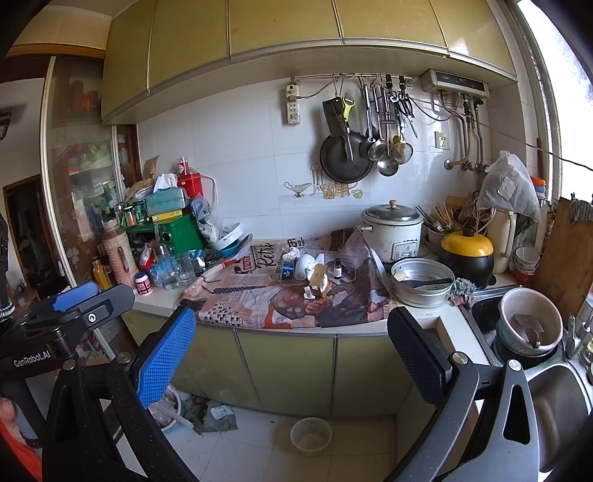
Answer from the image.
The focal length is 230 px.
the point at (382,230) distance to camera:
77 centimeters
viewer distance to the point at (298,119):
91 centimeters
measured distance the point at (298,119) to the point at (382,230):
60 centimeters
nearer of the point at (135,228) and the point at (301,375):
The point at (301,375)
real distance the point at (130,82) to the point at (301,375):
149 centimeters
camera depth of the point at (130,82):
66 centimeters
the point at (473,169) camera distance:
79 centimeters
